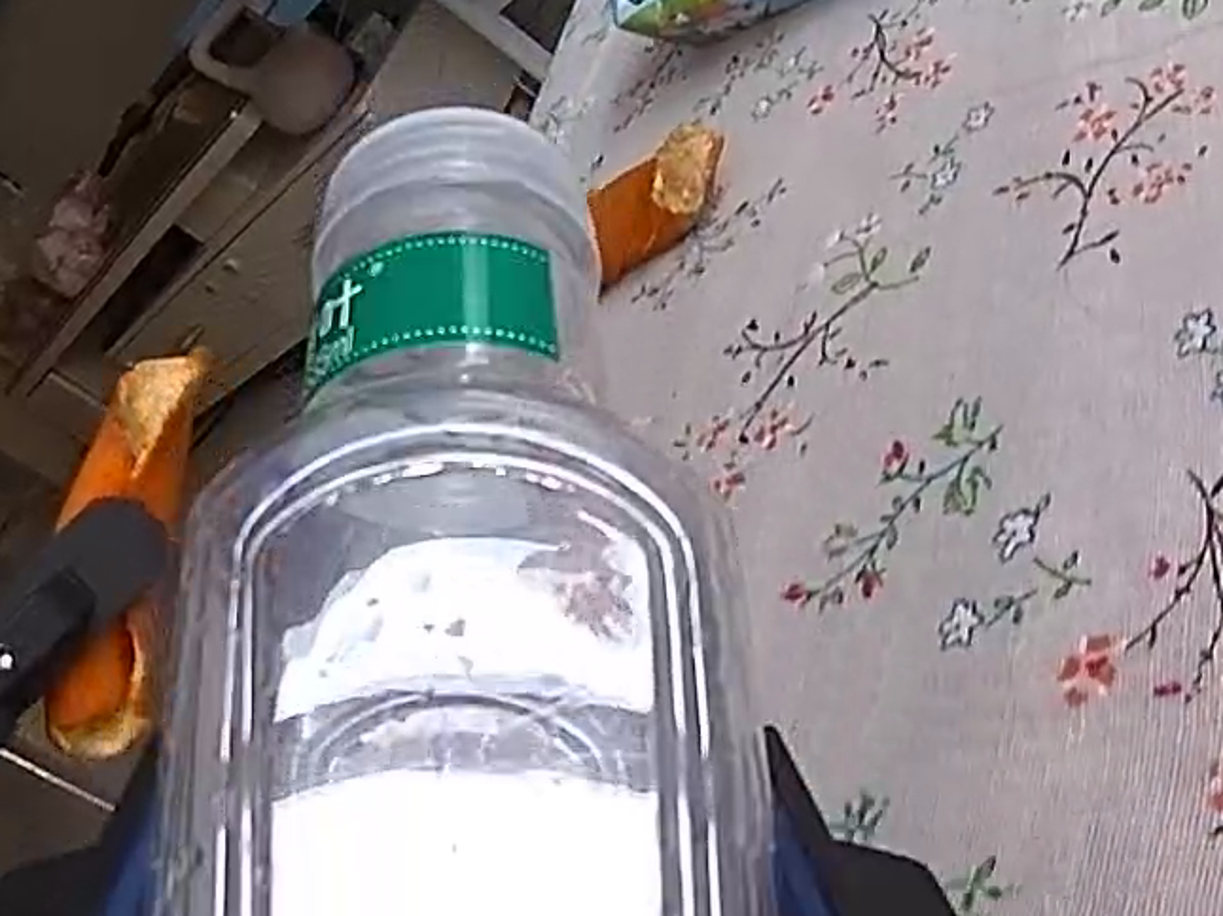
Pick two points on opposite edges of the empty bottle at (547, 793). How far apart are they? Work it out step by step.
Physical size ≈ 5.3 cm
Edges: (153, 817), (767, 780)
Size in the image = √((767 - 153)² + (817 - 780)²) = 615 px
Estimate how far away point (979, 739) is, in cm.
15.6
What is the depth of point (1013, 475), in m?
0.180
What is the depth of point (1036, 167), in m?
0.213
